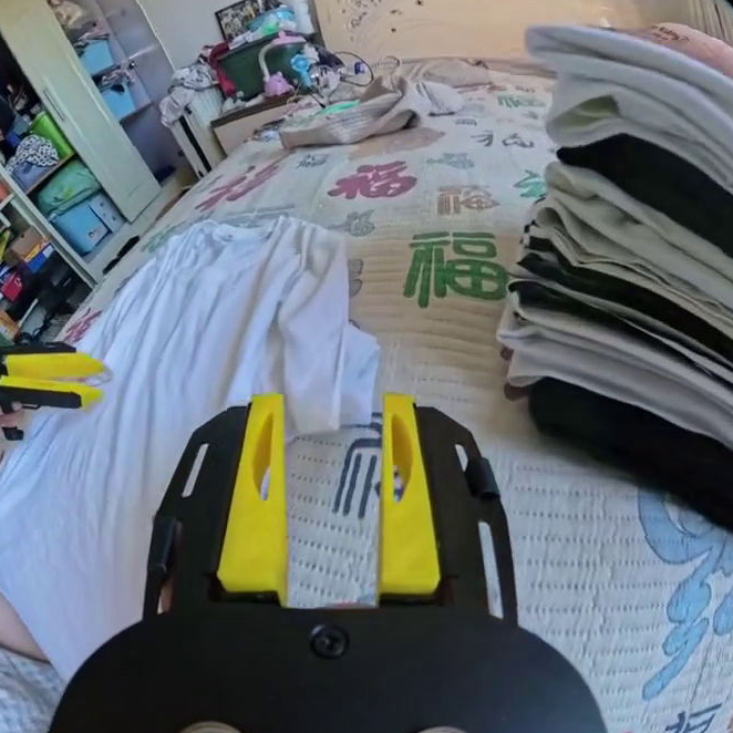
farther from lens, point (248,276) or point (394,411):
point (248,276)
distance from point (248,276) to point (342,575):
301 millimeters
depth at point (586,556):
130 millimeters
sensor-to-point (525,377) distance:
174 millimeters
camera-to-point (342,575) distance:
152 millimeters
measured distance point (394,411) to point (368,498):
95 millimeters
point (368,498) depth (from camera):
174 millimeters
